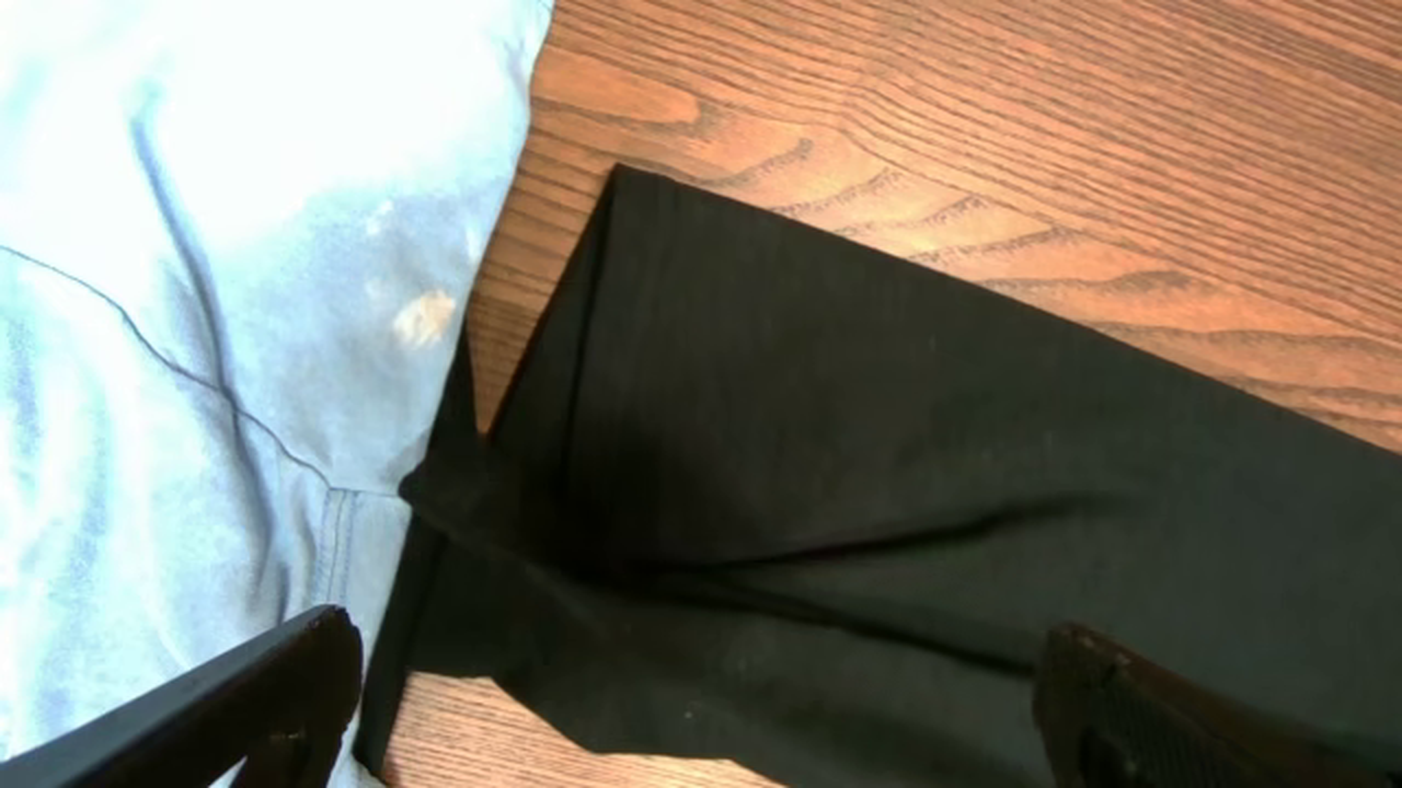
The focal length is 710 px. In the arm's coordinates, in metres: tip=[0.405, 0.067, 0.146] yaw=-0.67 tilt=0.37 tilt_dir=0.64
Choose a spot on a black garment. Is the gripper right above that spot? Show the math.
Black garment: pixel (835, 471)
Where the gripper would land: (657, 448)
Gap right in the image ≈ 0.064 m
Gap up in the image ≈ -0.010 m
Image right, in the arm's axes = (cos(yaw), sin(yaw)) = (cos(-0.67), sin(-0.67)) = (0.784, -0.621)
Image up, in the arm's axes = (-sin(yaw), cos(yaw)) = (0.621, 0.784)
Move = gap right * image right + gap up * image up = 0.064 * (0.784, -0.621) + (-0.010) * (0.621, 0.784) = (0.044, -0.048) m
New position = tip + move = (0.405, 0.067) + (0.044, -0.048) = (0.449, 0.019) m
Length of the move = sqrt(0.044^2 + (-0.048)^2) = 0.065 m
Lined up (within 0.02 m)? 0.065 >= 0.02, so no
